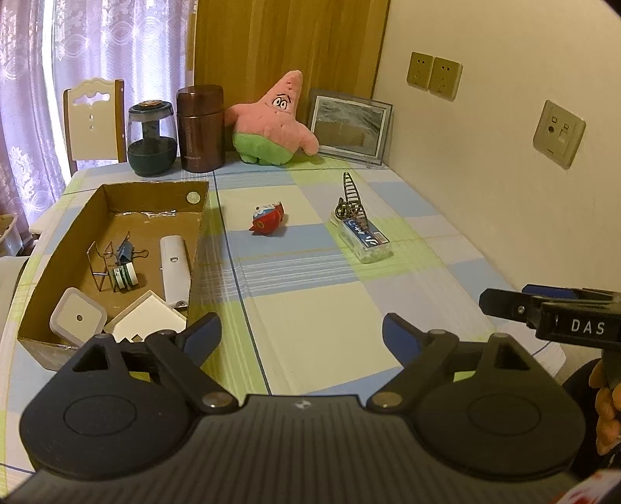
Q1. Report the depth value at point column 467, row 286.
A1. 43.0 centimeters

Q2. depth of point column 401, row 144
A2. 69.7 centimeters

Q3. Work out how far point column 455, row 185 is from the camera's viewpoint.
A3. 55.3 centimeters

